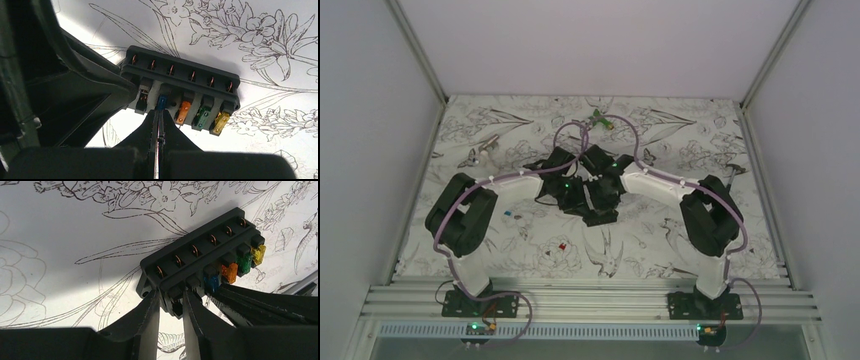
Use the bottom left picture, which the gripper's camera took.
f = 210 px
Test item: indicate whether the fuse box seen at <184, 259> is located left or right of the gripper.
right
